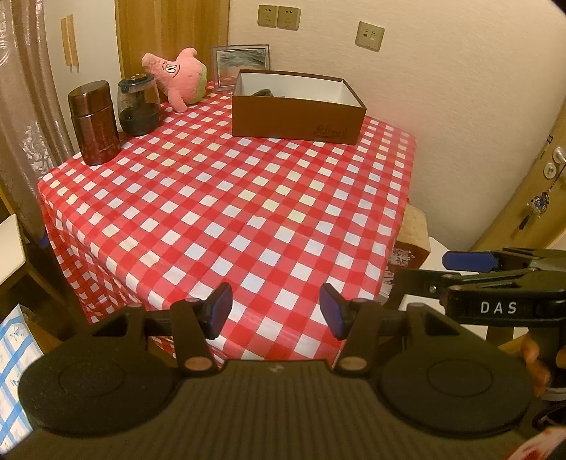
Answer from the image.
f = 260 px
If I'm looking through this camera, how far away is point (x=367, y=31)? In cm, please. 64.6 cm
Would point (x=174, y=88) be farther from the viewpoint than point (x=417, y=159)? Write 1 for yes and 0 for no. 0
How much extra distance from the camera does point (x=494, y=171) have compared with point (x=353, y=235)? In cm, please. 22.0 cm
Could you work out the distance between point (x=170, y=119) and point (x=174, y=88)? In cm, please. 10.0 cm
How much distance separates the camera from point (x=170, y=119)? In cm, please. 70.7 cm
How far does point (x=494, y=171) sit from point (x=391, y=118)? In cm, please. 43.7 cm
At what distance from the camera does point (x=391, y=118) appear? In cm, please. 80.7 cm
